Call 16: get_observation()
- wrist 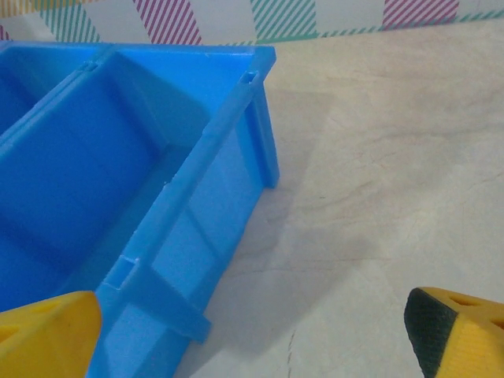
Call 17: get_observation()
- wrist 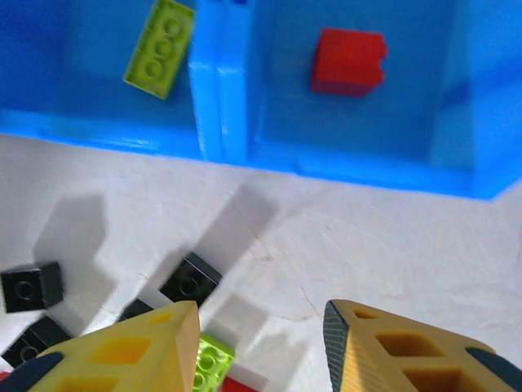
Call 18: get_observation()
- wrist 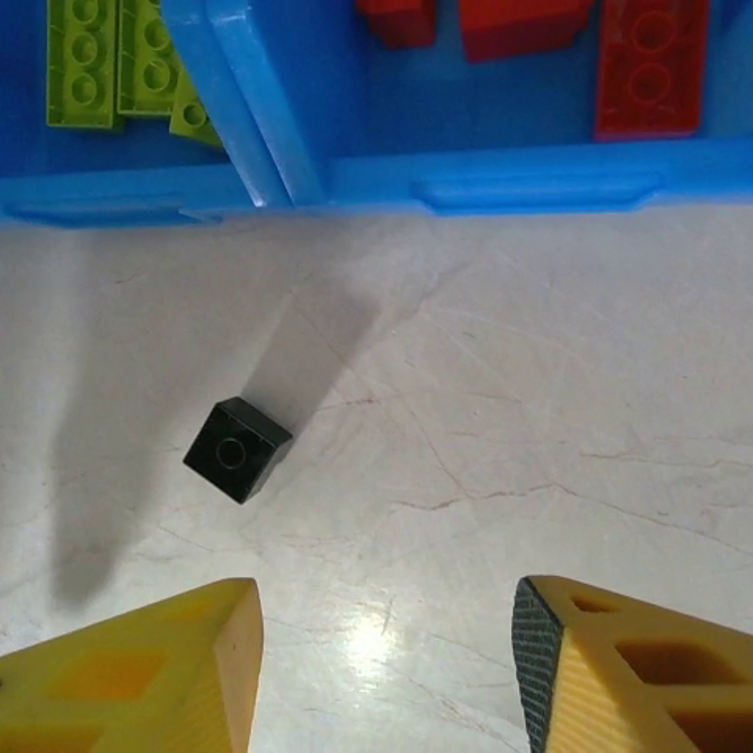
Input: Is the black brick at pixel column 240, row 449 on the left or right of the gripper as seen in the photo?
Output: Left
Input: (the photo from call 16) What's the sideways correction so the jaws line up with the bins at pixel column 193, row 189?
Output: 1.2 inches left
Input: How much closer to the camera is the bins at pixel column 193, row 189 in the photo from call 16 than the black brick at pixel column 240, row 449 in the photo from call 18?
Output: 3.8 inches
